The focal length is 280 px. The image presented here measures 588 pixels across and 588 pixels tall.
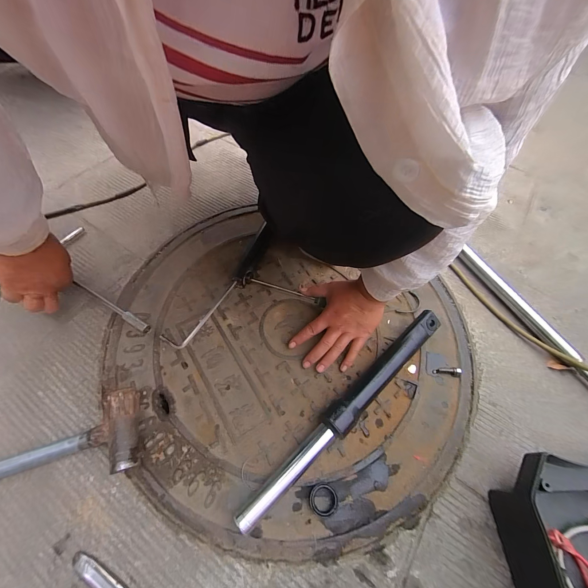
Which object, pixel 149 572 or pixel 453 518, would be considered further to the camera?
pixel 453 518

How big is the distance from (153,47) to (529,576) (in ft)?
1.948

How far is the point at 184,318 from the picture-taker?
1.591ft

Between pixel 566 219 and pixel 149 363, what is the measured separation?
941mm

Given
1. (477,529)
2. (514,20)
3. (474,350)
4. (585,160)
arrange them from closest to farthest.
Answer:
(514,20) → (477,529) → (474,350) → (585,160)

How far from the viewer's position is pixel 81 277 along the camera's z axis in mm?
508

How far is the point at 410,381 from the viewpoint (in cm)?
45.0

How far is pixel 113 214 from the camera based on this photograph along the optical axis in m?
0.595

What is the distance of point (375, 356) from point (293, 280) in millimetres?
202

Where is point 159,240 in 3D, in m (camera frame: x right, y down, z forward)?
(-0.268, -0.107, 0.558)

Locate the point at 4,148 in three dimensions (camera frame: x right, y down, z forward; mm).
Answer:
(-267, -135, 258)

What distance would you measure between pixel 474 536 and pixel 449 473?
68 millimetres

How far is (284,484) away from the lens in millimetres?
353

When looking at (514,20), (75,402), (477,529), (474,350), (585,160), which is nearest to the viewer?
(514,20)

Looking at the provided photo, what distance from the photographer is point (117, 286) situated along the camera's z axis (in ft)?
1.654

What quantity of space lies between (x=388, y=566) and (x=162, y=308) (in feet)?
1.580

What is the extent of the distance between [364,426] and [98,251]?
57.0cm

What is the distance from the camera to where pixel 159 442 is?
1.270 ft

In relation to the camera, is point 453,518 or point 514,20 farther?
point 453,518

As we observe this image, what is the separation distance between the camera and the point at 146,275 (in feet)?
1.702

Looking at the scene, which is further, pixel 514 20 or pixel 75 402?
pixel 75 402

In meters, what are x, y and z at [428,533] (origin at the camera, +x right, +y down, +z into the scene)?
(0.169, 0.302, 0.353)

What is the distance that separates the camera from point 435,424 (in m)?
0.424
